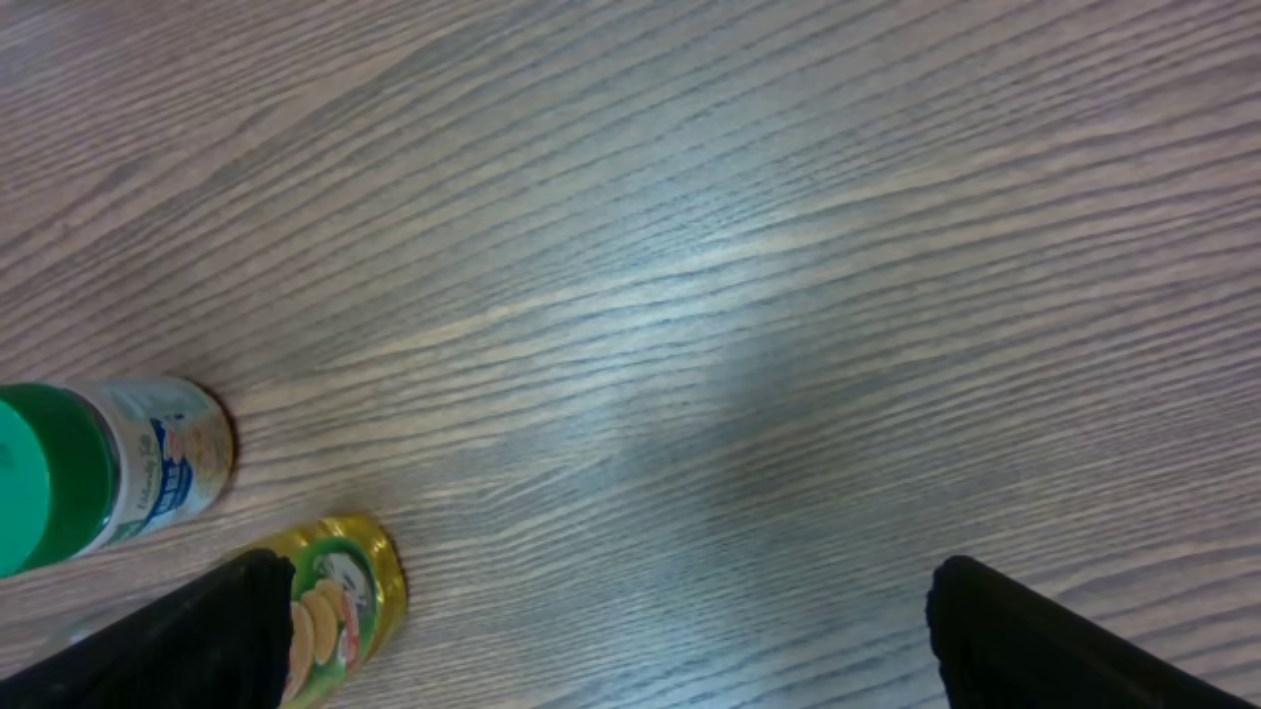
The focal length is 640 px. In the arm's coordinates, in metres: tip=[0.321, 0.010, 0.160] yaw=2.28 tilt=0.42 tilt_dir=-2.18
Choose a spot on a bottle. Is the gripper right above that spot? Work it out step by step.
Bottle: at (115, 446)
Where the gripper would land: (673, 428)
Gap right in the image ~ -0.200 m
Gap up in the image ~ -0.002 m
Image right, in the arm's axes = (cos(yaw), sin(yaw)) = (cos(2.28), sin(2.28)) = (-0.651, 0.759)
Image up, in the arm's axes = (-sin(yaw), cos(yaw)) = (-0.759, -0.651)
Move = gap right * image right + gap up * image up = -0.200 * (-0.651, 0.759) + (-0.002) * (-0.759, -0.651) = (0.132, -0.150) m
New position = tip + move = (0.321, 0.010) + (0.132, -0.150) = (0.453, -0.140) m
Length of the move = sqrt(0.132**2 + (-0.150)**2) = 0.200 m
Lined up (within 0.02 m)? 0.200 >= 0.02, so no
